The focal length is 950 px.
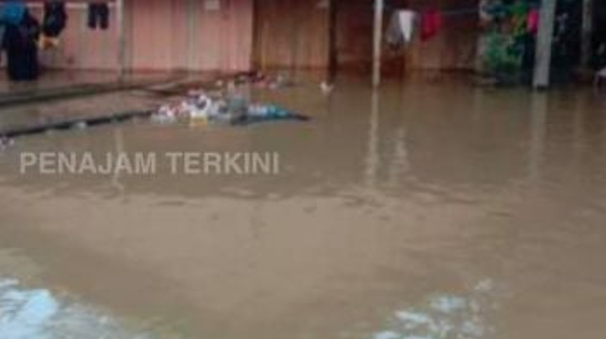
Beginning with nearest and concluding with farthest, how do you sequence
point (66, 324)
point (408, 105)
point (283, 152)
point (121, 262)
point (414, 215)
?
point (66, 324) → point (121, 262) → point (414, 215) → point (283, 152) → point (408, 105)

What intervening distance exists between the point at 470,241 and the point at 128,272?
88.4 inches

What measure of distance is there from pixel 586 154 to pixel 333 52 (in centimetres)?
715

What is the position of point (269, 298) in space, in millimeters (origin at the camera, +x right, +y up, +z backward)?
(-183, -697, -5155)

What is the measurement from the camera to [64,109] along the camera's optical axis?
10.9m

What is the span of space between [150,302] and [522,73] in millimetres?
11558

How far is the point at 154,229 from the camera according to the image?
6367 mm

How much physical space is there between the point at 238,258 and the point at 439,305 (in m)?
1.31

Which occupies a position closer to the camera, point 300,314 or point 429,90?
point 300,314

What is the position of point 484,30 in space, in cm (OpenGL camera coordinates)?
(302, 232, -1577)

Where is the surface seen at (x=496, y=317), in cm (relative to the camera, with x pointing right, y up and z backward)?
(100, -77, -499)

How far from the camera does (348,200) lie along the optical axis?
7270 mm

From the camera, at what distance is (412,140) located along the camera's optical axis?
383 inches

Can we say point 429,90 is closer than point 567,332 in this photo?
No

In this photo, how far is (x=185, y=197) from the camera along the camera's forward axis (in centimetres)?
726

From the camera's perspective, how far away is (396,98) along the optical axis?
12640 millimetres

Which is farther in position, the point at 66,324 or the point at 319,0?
the point at 319,0

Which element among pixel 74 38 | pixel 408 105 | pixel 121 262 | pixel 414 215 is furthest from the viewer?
pixel 74 38

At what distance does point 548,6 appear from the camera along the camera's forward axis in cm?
1346

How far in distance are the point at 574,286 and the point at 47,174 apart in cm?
442

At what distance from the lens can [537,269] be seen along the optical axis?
573cm

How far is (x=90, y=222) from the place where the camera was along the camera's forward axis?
21.3 ft

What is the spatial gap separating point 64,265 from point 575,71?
38.7ft
